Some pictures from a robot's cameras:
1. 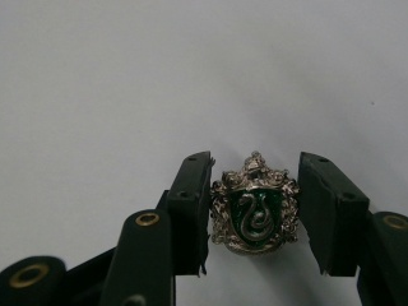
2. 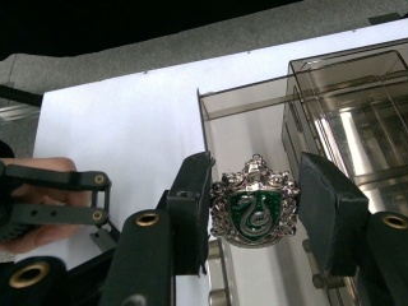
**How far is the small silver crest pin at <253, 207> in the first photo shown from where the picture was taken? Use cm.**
8.6

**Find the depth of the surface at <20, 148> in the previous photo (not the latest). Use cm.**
15.0

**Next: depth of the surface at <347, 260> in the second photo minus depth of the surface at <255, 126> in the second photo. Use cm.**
-21.5

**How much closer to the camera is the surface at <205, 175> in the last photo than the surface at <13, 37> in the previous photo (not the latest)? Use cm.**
9.1

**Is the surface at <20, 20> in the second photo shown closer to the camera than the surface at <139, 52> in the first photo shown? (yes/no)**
no

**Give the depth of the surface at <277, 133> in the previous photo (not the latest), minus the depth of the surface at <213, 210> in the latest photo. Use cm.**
3.8

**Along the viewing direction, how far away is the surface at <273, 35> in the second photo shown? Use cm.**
108.2

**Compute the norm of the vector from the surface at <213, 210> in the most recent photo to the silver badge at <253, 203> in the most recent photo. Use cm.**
1.3

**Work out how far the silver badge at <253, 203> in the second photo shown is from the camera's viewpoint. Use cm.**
8.7

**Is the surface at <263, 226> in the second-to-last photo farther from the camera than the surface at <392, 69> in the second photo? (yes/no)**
no

